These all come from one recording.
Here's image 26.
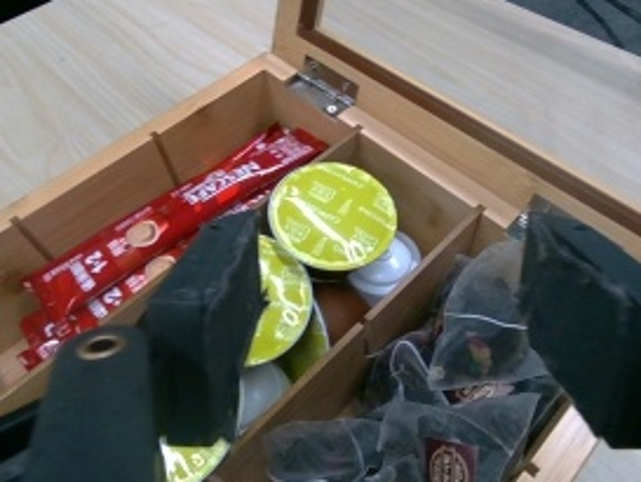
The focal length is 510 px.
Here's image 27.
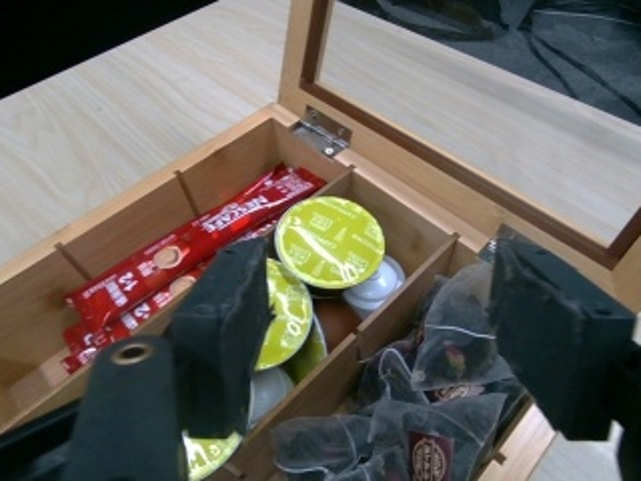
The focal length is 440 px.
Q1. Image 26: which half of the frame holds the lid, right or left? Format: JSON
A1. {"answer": "right"}

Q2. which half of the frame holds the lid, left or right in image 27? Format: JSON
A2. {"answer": "right"}

